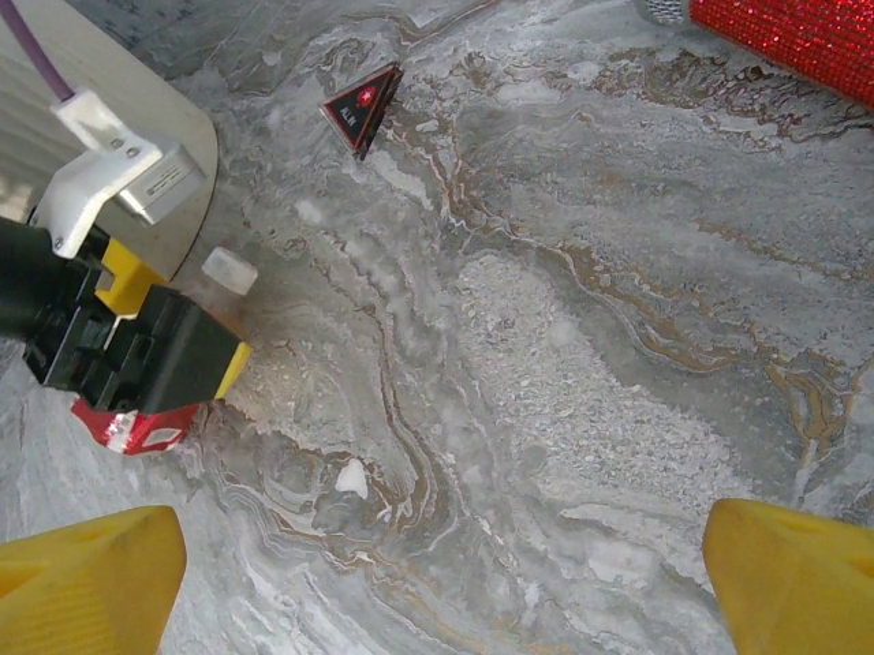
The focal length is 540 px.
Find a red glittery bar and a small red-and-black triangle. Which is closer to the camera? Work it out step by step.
Red glittery bar: pixel (824, 40), depth: about 17.6 cm
Small red-and-black triangle: pixel (357, 109), depth: about 34.2 cm
Depths: 17.6 < 34.2
Closer to the camera: red glittery bar
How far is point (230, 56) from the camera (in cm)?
48.4
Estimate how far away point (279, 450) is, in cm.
30.2
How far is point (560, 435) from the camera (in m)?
0.218
